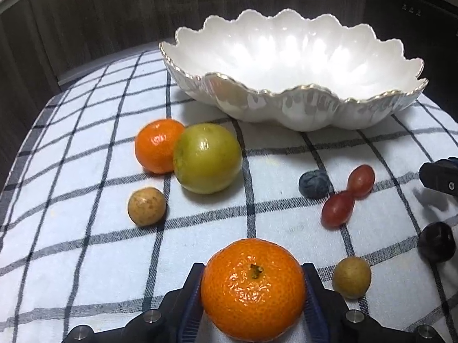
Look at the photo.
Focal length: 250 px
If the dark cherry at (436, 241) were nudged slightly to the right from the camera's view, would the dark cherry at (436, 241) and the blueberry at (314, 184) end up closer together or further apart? further apart
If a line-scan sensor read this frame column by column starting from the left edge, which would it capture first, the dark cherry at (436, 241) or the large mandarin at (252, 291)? the large mandarin
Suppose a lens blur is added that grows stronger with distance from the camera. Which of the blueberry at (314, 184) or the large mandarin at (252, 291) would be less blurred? the large mandarin
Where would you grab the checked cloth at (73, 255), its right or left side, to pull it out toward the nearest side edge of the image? left
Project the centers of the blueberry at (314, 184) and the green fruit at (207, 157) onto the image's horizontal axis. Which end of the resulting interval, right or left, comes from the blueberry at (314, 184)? right
